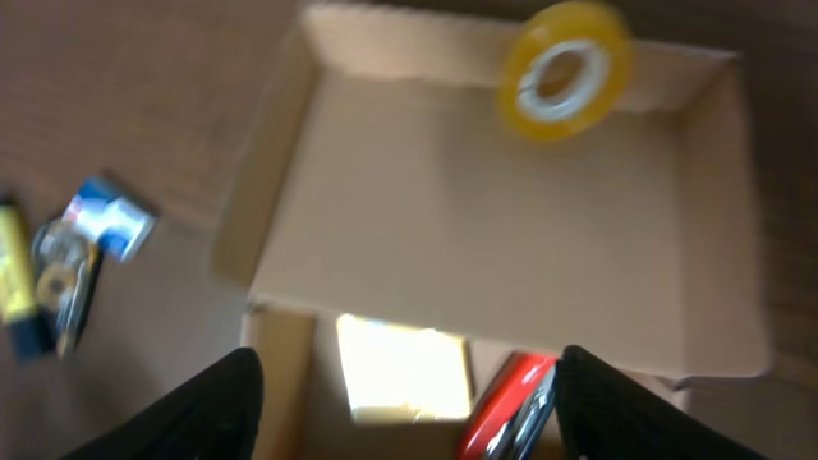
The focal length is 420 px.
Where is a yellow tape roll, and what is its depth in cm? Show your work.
Location: (566, 70)
Opposite edges: (515, 45), (618, 96)
Size in the image = √((618 − 515)² + (96 − 45)²) = 115 px
Physical size ≈ 4.9 cm
Distance from the camera = focal length × physical size ÷ size in the image = 420 × 4.9 ÷ 115 = 17.9 cm
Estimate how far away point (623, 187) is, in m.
0.186
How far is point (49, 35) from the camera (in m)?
0.288
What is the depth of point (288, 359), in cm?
24.2
